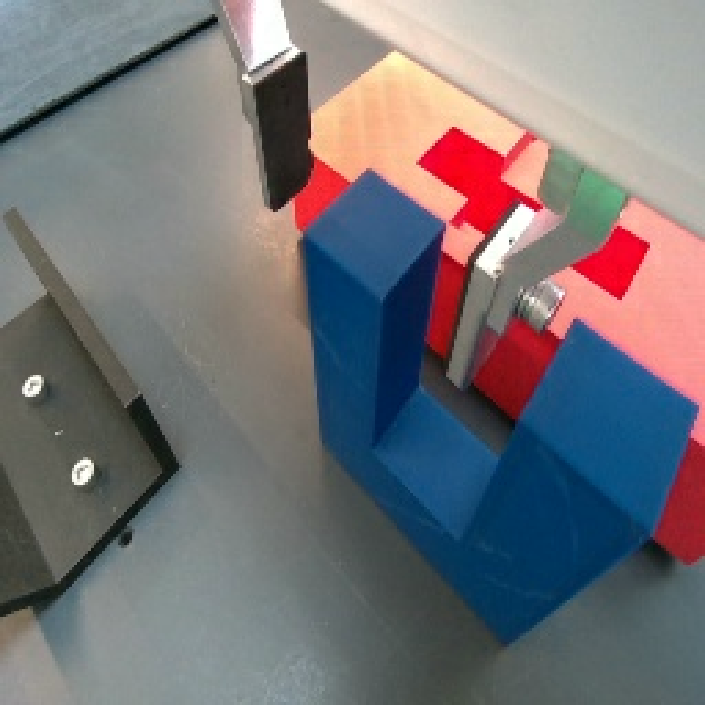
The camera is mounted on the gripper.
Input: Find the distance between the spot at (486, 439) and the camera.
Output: 205 mm.
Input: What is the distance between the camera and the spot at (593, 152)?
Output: 62 mm.
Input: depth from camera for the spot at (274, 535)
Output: 186 mm.
